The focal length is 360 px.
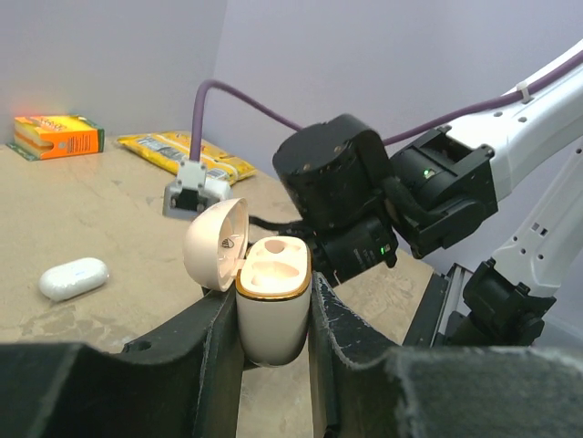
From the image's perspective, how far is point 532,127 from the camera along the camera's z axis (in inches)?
9.95

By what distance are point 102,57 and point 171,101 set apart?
201 mm

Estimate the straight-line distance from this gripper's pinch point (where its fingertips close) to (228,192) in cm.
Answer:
13.2

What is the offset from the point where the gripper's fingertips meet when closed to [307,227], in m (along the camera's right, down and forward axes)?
(0.016, -0.020, 0.124)

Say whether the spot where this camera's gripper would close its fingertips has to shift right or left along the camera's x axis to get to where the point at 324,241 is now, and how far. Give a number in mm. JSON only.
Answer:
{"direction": "right", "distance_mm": 28}

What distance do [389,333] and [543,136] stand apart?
0.326 meters

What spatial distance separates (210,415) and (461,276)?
742 millimetres

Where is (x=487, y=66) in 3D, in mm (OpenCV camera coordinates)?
(339, -277, 626)

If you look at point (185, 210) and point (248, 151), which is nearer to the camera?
point (185, 210)

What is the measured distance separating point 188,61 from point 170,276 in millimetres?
599

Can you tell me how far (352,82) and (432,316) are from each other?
19.35 inches

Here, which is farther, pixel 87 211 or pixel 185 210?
pixel 87 211

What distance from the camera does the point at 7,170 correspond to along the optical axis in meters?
0.531

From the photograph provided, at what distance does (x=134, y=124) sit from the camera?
795mm

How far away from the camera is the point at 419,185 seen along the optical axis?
26.2cm

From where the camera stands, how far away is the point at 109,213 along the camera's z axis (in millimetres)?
521

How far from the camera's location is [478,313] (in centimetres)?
43.9

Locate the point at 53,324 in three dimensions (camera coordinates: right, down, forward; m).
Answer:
(-0.237, 0.099, 0.341)

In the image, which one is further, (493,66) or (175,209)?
(493,66)

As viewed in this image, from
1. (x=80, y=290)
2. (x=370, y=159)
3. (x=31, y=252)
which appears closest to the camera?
(x=370, y=159)

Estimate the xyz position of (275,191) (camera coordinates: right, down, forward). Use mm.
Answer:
(-48, -68, 785)

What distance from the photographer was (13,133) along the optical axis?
594 millimetres

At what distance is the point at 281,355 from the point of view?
10.4 cm

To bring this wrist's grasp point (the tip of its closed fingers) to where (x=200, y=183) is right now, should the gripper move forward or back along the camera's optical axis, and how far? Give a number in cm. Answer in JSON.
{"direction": "forward", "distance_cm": 9.8}

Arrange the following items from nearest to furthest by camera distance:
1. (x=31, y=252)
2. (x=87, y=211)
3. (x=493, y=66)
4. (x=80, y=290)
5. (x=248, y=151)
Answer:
(x=80, y=290), (x=31, y=252), (x=87, y=211), (x=493, y=66), (x=248, y=151)

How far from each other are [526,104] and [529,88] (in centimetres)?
1.4

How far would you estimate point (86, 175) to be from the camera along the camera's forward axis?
0.589 m
